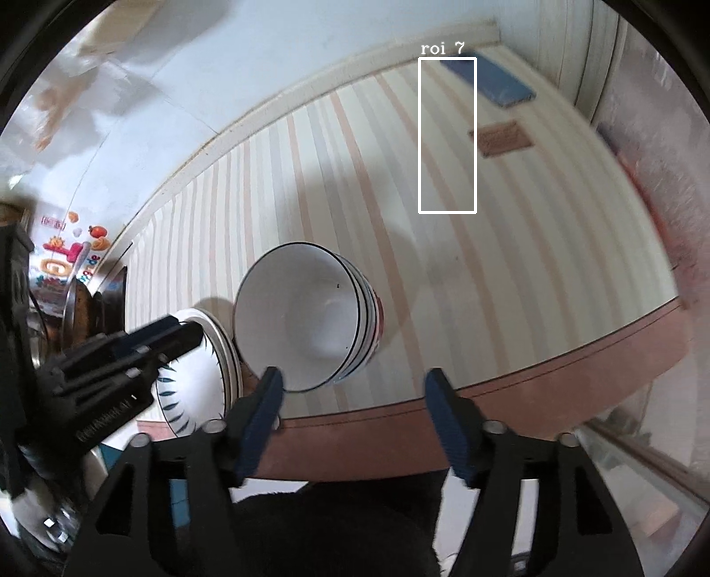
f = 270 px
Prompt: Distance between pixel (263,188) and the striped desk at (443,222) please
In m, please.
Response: 0.268 m

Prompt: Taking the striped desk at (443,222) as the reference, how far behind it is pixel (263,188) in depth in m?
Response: 0.107 m

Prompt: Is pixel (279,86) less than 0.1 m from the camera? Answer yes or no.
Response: no

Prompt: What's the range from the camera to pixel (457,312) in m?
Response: 0.251 m

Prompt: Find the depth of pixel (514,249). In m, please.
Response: 0.237 m

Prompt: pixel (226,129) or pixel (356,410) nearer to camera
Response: pixel (356,410)

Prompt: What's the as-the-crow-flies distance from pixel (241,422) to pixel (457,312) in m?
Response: 0.224 m

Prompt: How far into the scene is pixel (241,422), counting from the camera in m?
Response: 0.076 m

